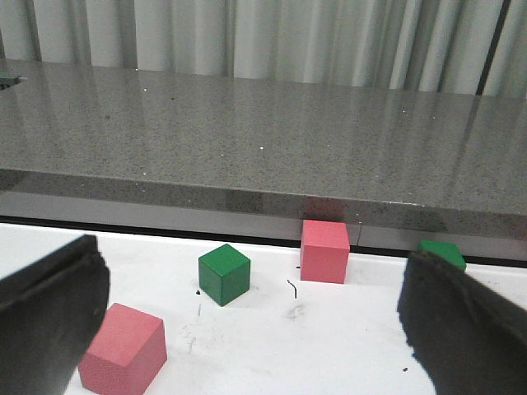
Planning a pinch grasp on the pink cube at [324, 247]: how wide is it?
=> It's about 6.1 centimeters across.
